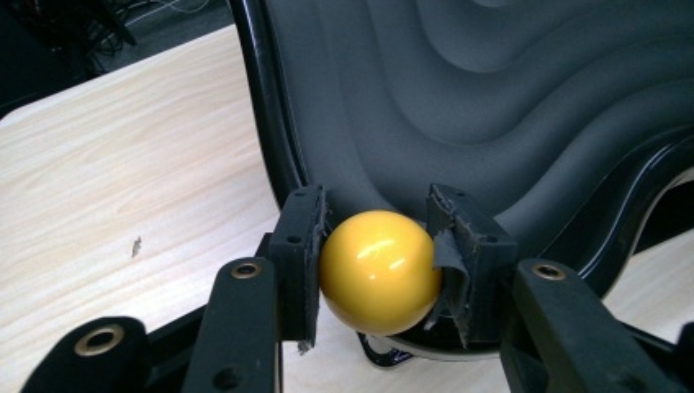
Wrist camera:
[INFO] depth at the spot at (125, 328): 0.06 m
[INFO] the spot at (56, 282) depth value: 0.25 m
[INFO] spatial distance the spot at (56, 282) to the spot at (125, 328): 0.26 m
